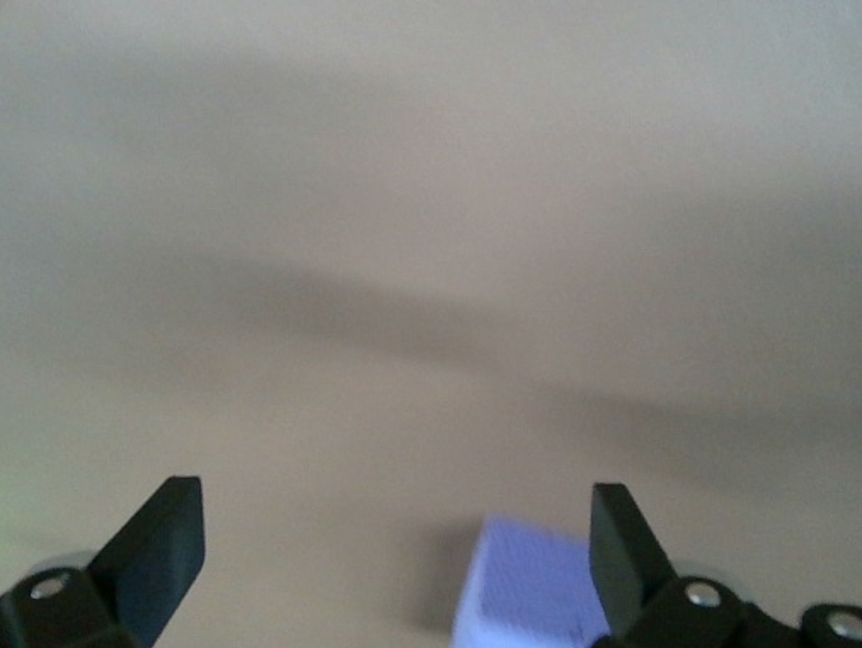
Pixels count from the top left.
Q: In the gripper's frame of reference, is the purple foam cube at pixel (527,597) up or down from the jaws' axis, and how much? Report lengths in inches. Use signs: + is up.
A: -3.2
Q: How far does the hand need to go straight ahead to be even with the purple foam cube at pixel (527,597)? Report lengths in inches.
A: 3.8
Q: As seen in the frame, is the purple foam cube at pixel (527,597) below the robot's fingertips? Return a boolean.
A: true
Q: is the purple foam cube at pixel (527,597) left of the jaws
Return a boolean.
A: false
